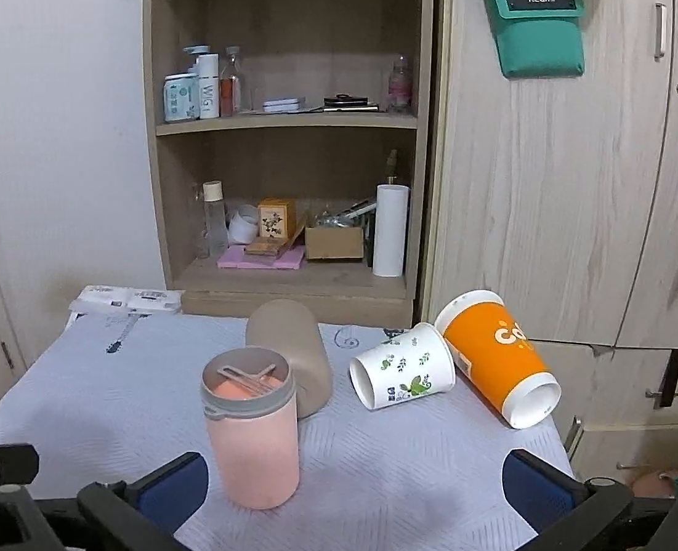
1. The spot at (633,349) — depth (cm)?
It's roughly 76.9 cm from the lens.
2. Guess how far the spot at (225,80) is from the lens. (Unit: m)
0.800 m.
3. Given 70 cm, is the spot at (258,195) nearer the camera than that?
no
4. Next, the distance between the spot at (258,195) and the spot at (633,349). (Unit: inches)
My estimate is 35.2 in.
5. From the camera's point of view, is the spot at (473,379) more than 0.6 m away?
no
